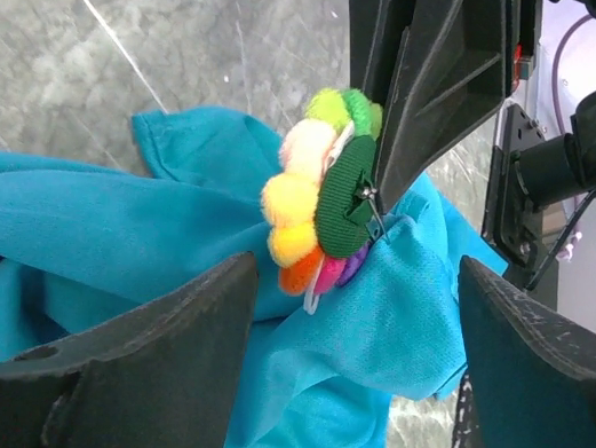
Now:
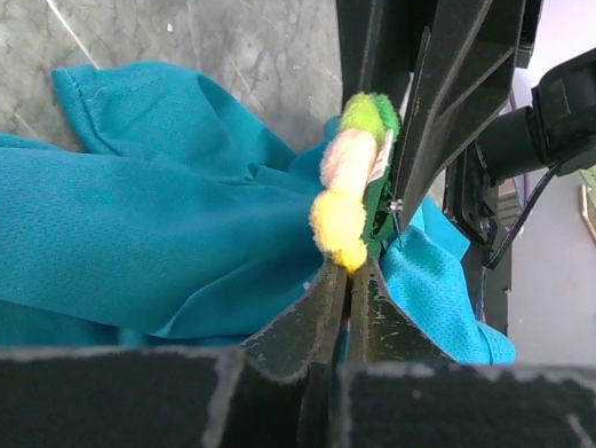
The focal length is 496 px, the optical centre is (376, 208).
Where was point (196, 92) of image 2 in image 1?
[242, 129]
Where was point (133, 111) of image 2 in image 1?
[192, 147]
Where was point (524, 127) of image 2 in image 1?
[563, 154]
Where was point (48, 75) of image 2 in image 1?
[129, 120]
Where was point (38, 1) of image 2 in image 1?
[125, 65]
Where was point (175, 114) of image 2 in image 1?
[226, 148]
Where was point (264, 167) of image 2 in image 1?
hidden
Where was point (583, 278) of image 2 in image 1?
out of view
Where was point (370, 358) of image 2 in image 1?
on the gripper
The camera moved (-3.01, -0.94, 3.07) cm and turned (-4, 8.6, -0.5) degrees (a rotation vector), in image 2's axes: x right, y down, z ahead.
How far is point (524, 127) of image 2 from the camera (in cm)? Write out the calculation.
Match in image 1: (563, 154)
Lens distortion: small
Corrected for the turn = (563, 154) rotated by (4, -8.6, 0.5) degrees = (484, 123)
Shift in x = 484 - 524 = -40 px
Pixels from centre = 484 - 376 = 108 px
Depth = (focal length * move right - pixels from centre * move ahead) / shift = (496 * (-3.01) - 108 * 3.07) / (-40) = (-1492.96 - 331.56) / (-40) = -1824.52 / (-40) = 45.6 cm
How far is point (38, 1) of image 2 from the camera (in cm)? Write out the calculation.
Match in image 1: (125, 65)
Lens distortion: small
Corrected for the turn = (125, 65) rotated by (4, -8.6, 0.5) degrees = (17, 8)
Shift in x = 17 - 38 = -21 px
Pixels from centre = 17 - 376 = -359 px
Depth = (focal length * move right - pixels from centre * move ahead) / shift = (496 * (-3.01) - (-359) * 3.07) / (-21) = (-1492.96 - (-1102.13)) / (-21) = -390.83 / (-21) = 18.6 cm
